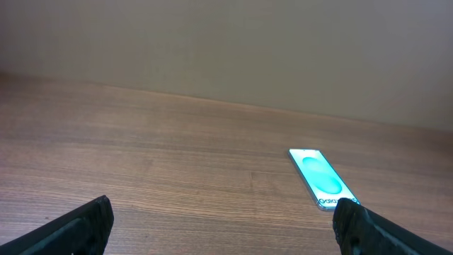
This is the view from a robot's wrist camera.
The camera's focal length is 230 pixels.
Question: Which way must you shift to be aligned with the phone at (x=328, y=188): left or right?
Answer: right

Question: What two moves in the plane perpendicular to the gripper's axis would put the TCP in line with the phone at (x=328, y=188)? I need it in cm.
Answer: right 16.5 centimeters / down 17.8 centimeters

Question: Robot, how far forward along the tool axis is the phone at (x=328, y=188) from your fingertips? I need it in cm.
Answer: ~22.1 centimeters

